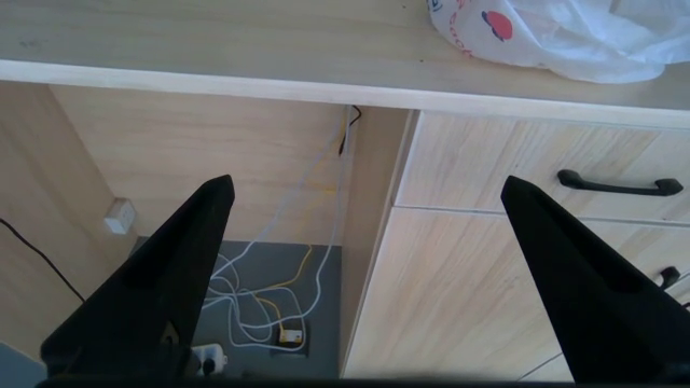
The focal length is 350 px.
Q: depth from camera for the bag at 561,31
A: About 25.8 cm.
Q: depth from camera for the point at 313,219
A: About 114.3 cm.
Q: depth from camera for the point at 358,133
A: About 82.5 cm.
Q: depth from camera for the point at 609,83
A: About 32.9 cm.
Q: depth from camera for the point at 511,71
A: About 33.1 cm.
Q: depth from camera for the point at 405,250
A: About 47.9 cm.
